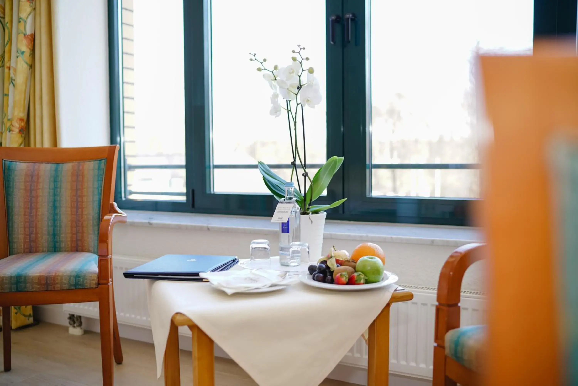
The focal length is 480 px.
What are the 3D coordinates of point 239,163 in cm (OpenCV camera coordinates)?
(-26, -15, 253)

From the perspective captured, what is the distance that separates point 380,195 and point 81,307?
5.44 ft

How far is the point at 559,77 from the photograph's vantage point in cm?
42

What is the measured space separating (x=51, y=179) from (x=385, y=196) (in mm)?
1505

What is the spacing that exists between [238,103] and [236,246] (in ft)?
2.60

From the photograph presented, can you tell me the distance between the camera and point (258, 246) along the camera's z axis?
1.54 metres

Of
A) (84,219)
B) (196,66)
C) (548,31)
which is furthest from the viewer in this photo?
(196,66)

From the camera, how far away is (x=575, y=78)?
0.43m

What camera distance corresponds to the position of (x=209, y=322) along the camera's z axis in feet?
3.37

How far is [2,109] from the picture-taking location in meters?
2.72

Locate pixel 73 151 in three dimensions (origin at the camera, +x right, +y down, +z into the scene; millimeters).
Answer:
(-990, -189, 2184)

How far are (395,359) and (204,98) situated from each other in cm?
160

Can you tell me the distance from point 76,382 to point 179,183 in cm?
113

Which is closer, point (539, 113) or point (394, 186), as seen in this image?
point (539, 113)

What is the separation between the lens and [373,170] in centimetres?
219

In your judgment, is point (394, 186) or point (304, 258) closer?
point (304, 258)

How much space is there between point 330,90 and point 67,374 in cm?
173

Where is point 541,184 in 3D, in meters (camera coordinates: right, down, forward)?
(0.22, -0.01, 0.41)

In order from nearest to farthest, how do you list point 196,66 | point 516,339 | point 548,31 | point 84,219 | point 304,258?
point 516,339
point 304,258
point 548,31
point 84,219
point 196,66

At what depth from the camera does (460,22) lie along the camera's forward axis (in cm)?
199

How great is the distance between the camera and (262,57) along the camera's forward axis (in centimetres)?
246

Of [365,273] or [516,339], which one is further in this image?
[365,273]

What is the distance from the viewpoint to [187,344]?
7.73 ft
